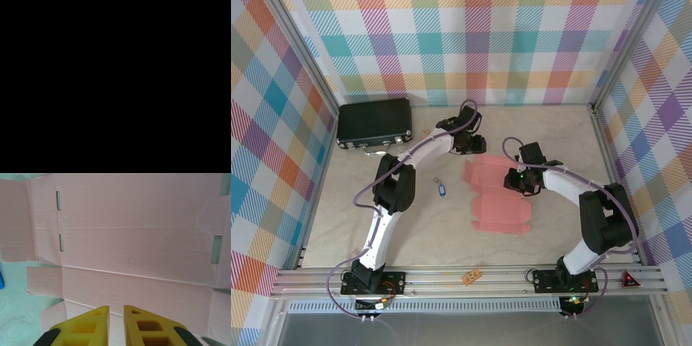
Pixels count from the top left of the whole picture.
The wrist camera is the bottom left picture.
**Question:** Please say distance from gripper finger tip until the paper box @ (137, 245).
1. 60 millimeters
2. 38 millimeters
**Answer:** 1

